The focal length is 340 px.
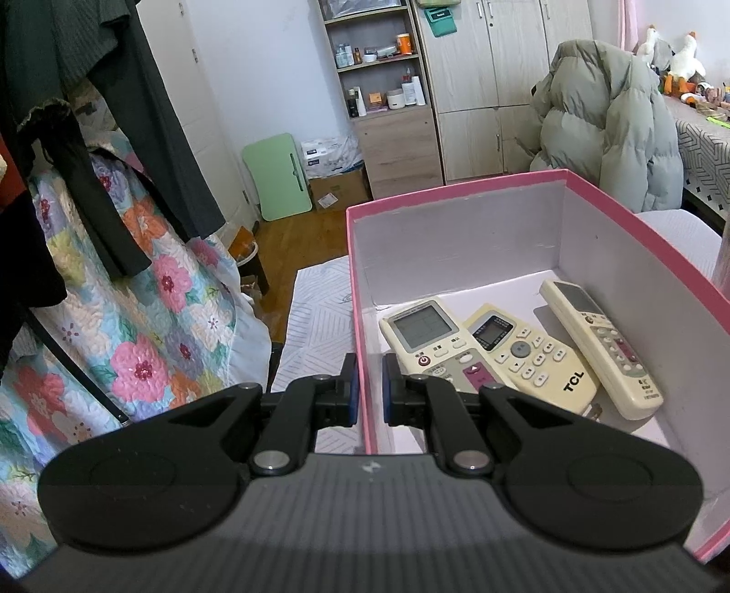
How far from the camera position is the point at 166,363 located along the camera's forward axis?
0.676 metres

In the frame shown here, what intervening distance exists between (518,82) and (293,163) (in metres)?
1.498

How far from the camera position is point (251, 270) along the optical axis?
1.514 meters

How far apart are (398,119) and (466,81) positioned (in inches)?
17.58

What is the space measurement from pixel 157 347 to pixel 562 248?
31.15 inches

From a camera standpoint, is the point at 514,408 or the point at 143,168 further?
the point at 143,168

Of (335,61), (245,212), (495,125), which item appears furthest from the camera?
(245,212)

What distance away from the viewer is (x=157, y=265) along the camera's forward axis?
82.1cm

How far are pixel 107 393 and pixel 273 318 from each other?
3.218ft

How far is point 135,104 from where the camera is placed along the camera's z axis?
0.563 m

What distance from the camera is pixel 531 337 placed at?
0.784 feet

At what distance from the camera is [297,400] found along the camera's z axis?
3.33 inches

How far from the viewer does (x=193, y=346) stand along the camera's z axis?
0.867m

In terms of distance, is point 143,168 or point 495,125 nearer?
point 143,168

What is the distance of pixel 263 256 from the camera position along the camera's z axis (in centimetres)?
197.0

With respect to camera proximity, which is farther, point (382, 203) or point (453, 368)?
point (382, 203)

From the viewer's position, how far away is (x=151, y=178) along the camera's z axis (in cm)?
68.5

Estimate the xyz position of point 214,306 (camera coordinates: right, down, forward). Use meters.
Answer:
(-0.466, 0.073, 0.956)

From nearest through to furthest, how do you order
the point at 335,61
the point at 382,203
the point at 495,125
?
the point at 382,203 < the point at 335,61 < the point at 495,125

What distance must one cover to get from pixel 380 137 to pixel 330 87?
1.620 ft

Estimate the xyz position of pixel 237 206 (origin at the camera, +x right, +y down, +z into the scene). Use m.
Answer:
(-0.846, -0.490, 2.048)

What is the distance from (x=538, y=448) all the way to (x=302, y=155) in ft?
7.515

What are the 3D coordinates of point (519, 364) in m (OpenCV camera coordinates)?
(0.108, 0.059, 0.221)
